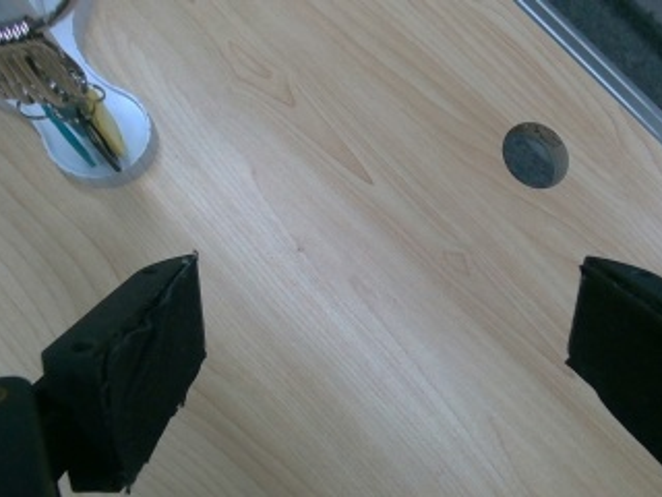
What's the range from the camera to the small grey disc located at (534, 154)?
31.6 centimetres
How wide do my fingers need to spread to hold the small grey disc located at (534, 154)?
4.8 centimetres
